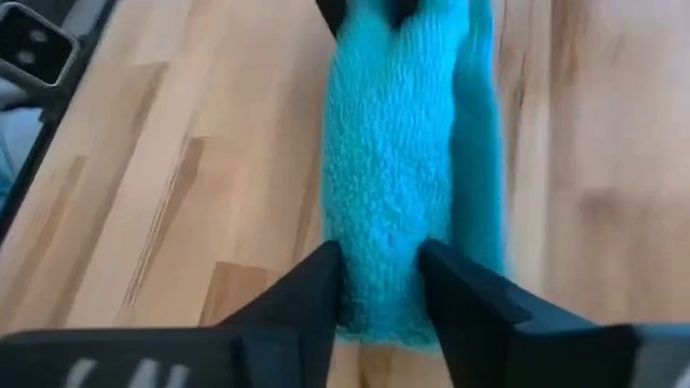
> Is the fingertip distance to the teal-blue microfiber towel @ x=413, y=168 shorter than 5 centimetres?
Yep.
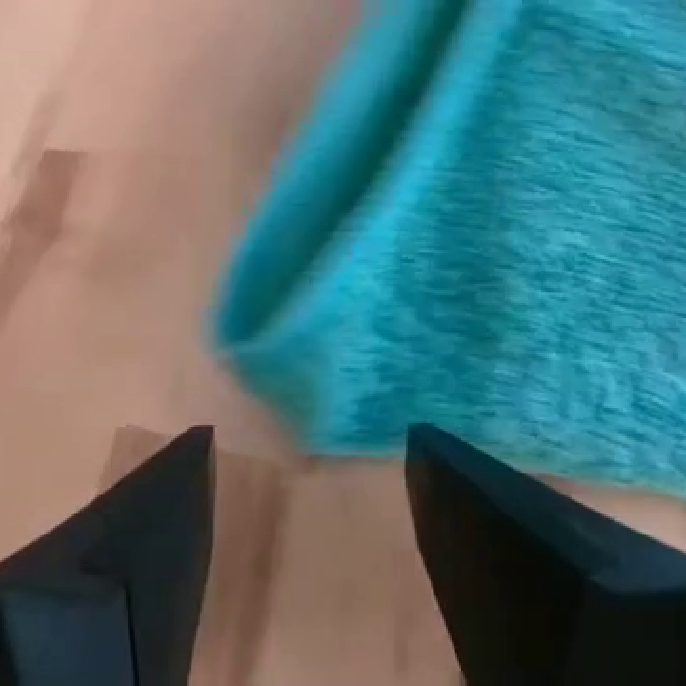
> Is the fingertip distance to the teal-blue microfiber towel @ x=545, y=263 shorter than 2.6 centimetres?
Nope.
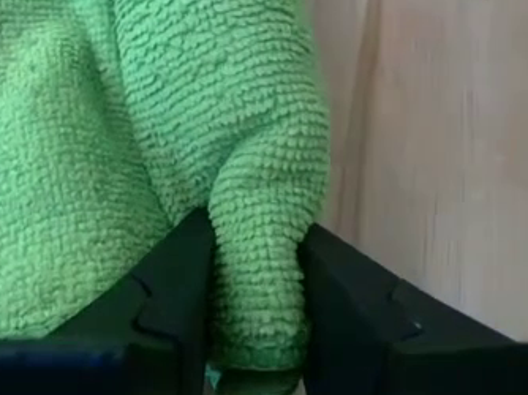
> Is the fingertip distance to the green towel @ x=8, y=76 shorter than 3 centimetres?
Nope.
